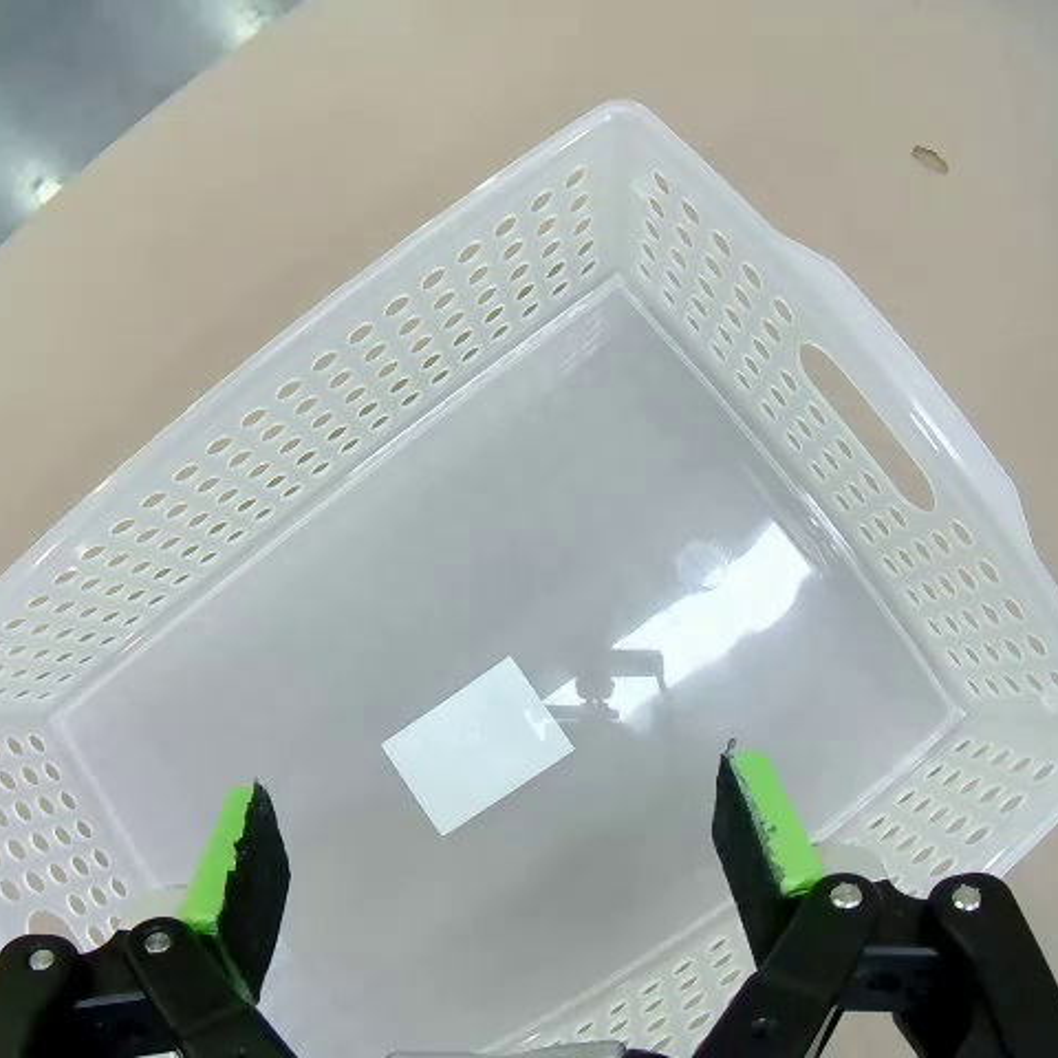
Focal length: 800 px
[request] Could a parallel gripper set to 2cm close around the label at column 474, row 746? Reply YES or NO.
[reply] NO.
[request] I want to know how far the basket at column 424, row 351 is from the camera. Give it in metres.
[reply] 0.228m.
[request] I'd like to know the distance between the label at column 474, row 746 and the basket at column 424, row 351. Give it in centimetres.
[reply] 12.0cm.
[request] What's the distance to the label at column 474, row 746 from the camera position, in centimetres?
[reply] 24.1cm.
